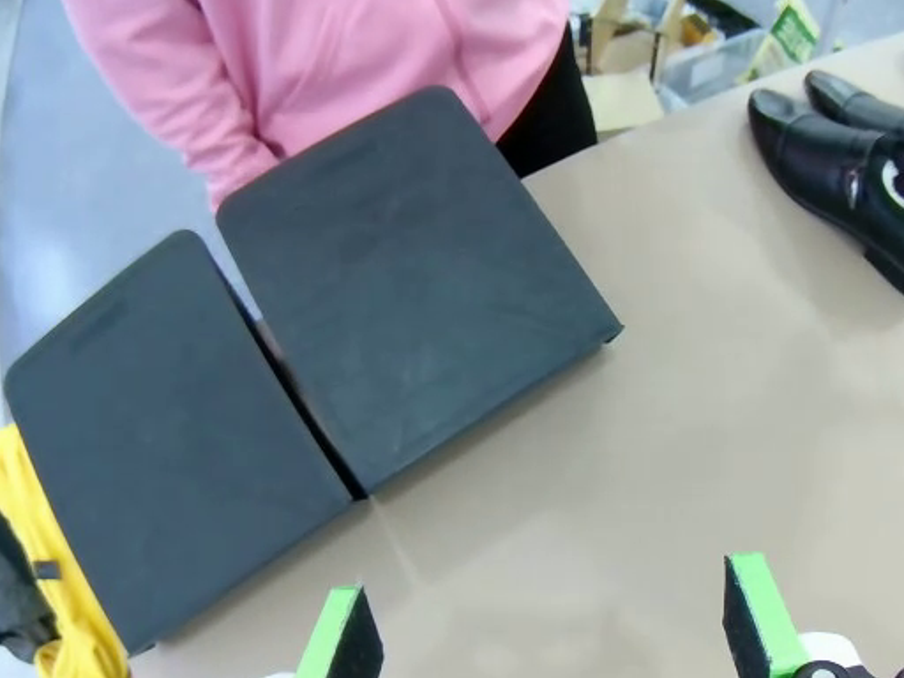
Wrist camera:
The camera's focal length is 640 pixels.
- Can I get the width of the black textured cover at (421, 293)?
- Around 21.3cm across.
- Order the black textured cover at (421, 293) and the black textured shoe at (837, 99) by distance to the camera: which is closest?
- The black textured cover is nearer the lens.
